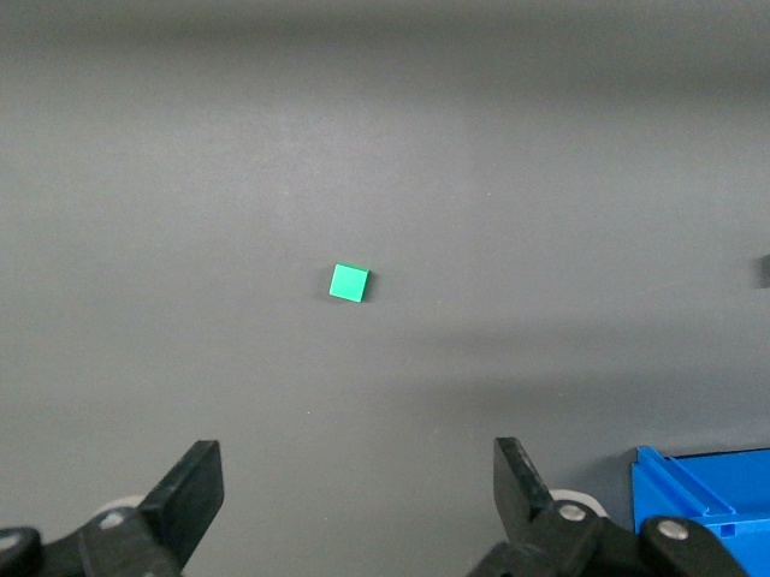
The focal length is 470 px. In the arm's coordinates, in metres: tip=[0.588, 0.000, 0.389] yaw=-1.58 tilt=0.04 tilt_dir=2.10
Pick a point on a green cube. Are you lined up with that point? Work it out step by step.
Green cube: pixel (349, 279)
Spot straight below the gripper: (391, 310)
Gap right in the picture ≈ -0.046 m
Gap up in the picture ≈ 0.039 m
Picture right, in the arm's axes = (cos(yaw), sin(yaw)) = (cos(-1.58), sin(-1.58)) = (-0.009, -1.000)
Picture up, in the arm's axes = (-sin(yaw), cos(yaw)) = (1.000, -0.009)
Move = gap right * picture right + gap up * picture up = -0.046 * (-0.009, -1.000) + 0.039 * (1.000, -0.009) = (0.039, 0.046) m
Target = tip + move = (0.588, 0.000) + (0.039, 0.046) = (0.627, 0.046) m
Length of the move = sqrt(0.039^2 + 0.046^2) = 0.060 m
Lined up (within 0.02 m)? 0.060 >= 0.02, so no
